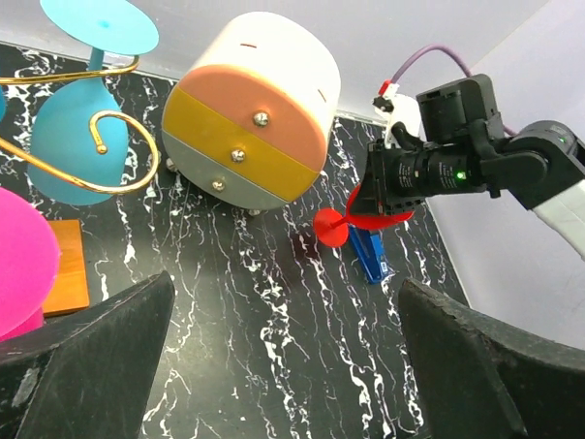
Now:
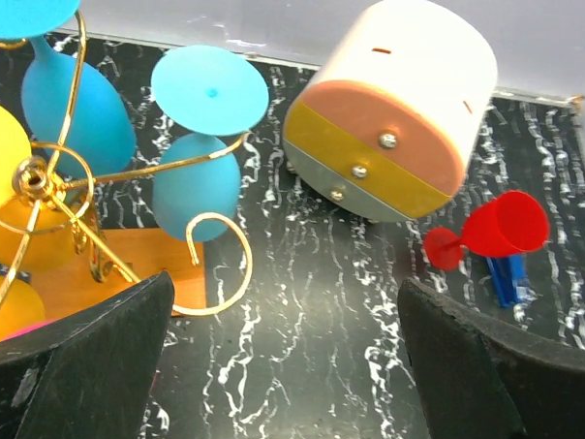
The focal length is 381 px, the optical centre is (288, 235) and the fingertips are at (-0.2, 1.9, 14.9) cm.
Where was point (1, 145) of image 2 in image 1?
out of view
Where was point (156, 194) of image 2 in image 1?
[35, 149]
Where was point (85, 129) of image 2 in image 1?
out of view
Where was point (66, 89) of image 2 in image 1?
out of view
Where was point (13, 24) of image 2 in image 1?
out of view
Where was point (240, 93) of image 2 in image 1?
[133, 28]
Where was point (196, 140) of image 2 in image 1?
[84, 83]
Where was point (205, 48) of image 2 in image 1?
out of view
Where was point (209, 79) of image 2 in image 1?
[100, 14]
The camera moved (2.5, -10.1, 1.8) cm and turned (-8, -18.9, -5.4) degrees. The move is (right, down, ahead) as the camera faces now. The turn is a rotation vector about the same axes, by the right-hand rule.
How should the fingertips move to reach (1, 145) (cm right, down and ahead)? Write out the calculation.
In image 1: out of view, so can't triangulate
Depth ≈ 20.6 cm
Right of the camera ≈ -15.8 cm
Down from the camera ≈ -4.9 cm
From the fingertips = (right, down, depth) - fingertips = (-15.8, -4.9, 20.6) - (-0.2, 1.9, 14.9) = (-15.6, -6.8, 5.7) cm
Between the fingers? no
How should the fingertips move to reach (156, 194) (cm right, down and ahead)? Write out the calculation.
In image 1: (35, 149)
Lens distortion: small
Corrected for the turn = (35, 149) rotated by (8, 18.9, 5.4) degrees = (192, 91)
Parallax in y = 91 - 194 = -103 px
Pixels from centre = 91 - 235 = -144 px
Depth = (focal length * move down - pixels from centre * move ahead) / parallax = (381 * (-10.1) - (-144) * 1.8) / (-103) = (-3848.1 - (-259.2)) / (-103) = -3588.9 / (-103) = 34.8 cm
Right of the camera = (x - centre x) * depth / focal length = (156 - 288) * 34.8 / 381 = -12.1 cm
Down from the camera = (y - centre y) * depth / focal length = (194 - 235) * 34.8 / 381 = -3.7 cm
From the fingertips = (right, down, depth) - fingertips = (-12.1, -3.7, 34.8) - (-0.2, 1.9, 14.9) = (-11.9, -5.6, 19.9) cm
Between the fingers? no
